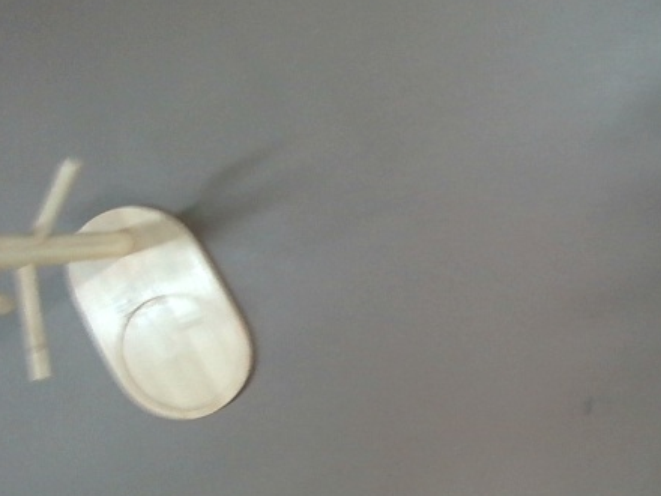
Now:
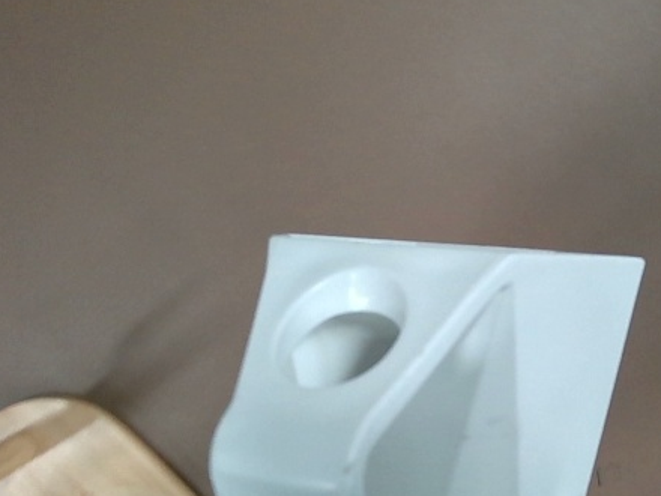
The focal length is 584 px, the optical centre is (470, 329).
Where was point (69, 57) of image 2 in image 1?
out of view
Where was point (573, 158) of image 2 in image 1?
[631, 110]
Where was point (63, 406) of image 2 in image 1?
[158, 218]
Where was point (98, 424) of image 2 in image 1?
[181, 240]
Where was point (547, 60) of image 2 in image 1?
[629, 16]
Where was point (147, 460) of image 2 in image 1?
[213, 280]
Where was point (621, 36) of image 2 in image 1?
out of view
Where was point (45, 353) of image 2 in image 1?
[156, 172]
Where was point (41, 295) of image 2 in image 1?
[163, 123]
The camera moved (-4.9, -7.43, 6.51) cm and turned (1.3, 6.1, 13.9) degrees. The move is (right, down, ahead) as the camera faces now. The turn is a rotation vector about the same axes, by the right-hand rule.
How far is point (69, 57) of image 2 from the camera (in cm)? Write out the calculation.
In image 1: out of view, so can't triangulate
Depth by eye ≈ 43.2 cm
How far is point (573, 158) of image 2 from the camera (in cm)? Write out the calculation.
In image 1: (631, 110)
Lens distortion: small
With the camera's turn undone = (631, 110) rotated by (-1.3, -6.1, -13.9) degrees = (512, 105)
Shift in x = 512 - 573 = -61 px
Pixels from centre = 512 - 470 = 42 px
Depth = (focal length × move right - pixels from centre × move ahead) / shift = (584 × (-4.9) - 42 × 6.51) / (-61) = (-2861.6 - 273.42) / (-61) = -3135.02 / (-61) = 51.4 cm
